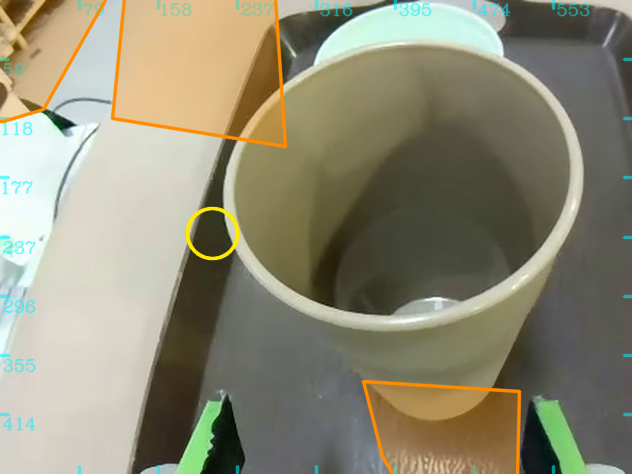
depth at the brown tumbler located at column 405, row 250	21.8 cm
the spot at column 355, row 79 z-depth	15.4 cm
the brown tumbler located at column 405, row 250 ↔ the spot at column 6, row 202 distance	48.6 cm
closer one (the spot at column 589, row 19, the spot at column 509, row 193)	the spot at column 509, row 193
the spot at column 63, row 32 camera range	246.2 cm
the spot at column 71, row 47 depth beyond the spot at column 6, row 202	181.4 cm
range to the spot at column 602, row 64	33.1 cm
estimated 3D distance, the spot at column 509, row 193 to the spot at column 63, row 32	291.7 cm
